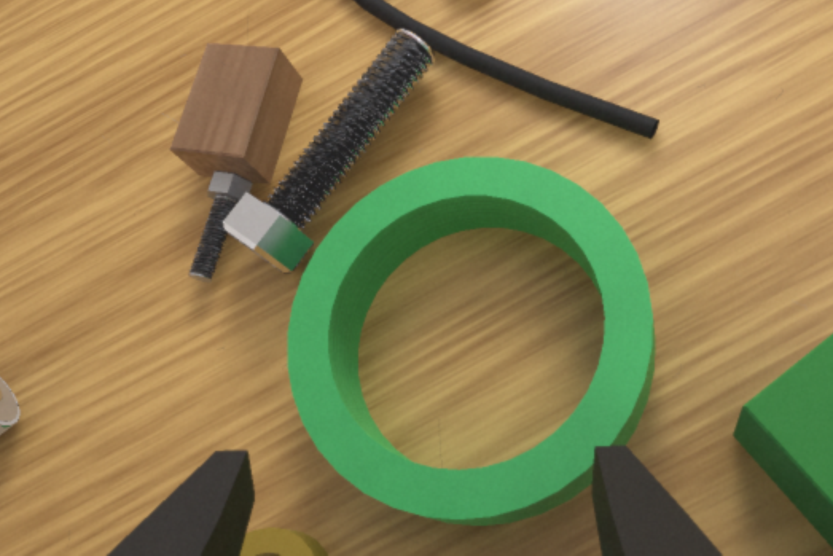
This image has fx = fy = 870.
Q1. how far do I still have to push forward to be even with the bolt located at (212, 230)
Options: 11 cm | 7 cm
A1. 11 cm

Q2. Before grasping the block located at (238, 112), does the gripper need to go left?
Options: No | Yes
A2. Yes

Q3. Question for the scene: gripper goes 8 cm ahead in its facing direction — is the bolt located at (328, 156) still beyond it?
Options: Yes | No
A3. Yes

